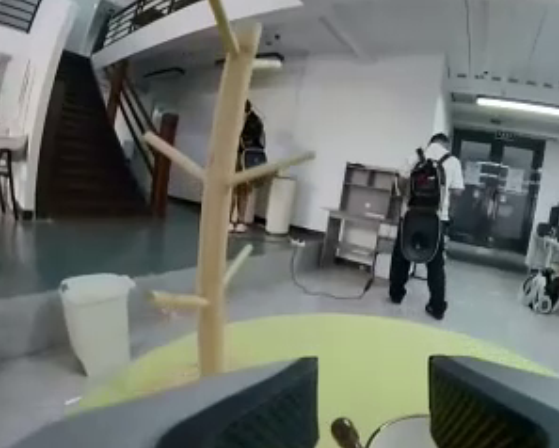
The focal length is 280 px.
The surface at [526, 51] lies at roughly 207.1 cm from the camera.
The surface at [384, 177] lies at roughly 307.5 cm from the camera.
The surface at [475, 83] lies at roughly 314.8 cm from the camera.
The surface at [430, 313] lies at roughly 229.0 cm from the camera.
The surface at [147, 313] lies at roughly 194.0 cm from the camera.
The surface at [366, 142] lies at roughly 335.6 cm from the camera.
